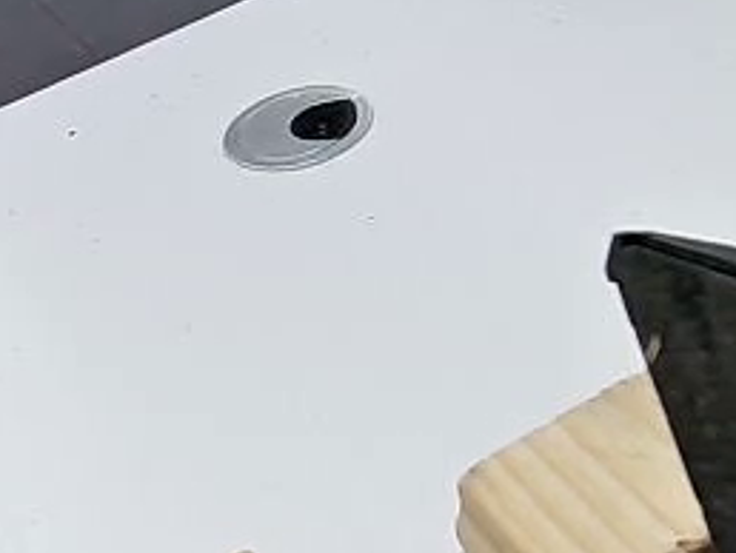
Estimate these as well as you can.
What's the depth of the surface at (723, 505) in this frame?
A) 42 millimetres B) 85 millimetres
B
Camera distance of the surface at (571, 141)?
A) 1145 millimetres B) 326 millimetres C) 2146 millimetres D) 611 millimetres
B
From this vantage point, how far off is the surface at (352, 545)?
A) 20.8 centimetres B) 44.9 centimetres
A
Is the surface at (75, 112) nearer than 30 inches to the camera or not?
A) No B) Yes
B
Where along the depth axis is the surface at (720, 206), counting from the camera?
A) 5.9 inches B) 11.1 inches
B
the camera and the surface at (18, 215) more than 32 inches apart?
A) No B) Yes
A
